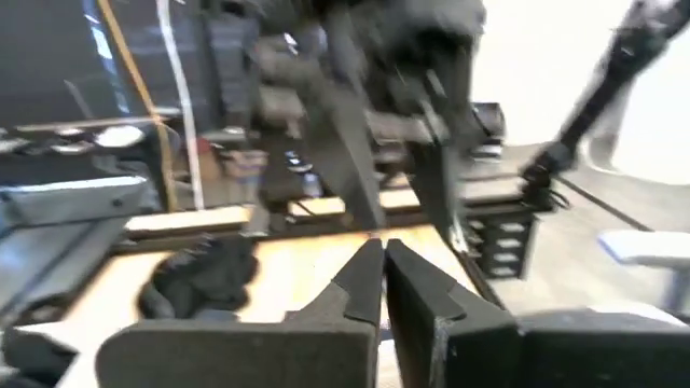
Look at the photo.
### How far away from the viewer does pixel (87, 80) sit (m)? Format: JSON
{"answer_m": 2.72}

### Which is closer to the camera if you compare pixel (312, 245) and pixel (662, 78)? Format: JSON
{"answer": "pixel (312, 245)"}

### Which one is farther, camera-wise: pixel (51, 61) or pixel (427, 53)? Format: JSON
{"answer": "pixel (51, 61)"}

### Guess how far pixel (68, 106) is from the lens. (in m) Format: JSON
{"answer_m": 2.76}

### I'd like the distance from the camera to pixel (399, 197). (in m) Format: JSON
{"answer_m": 0.92}

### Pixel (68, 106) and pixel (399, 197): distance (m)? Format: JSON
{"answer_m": 3.08}

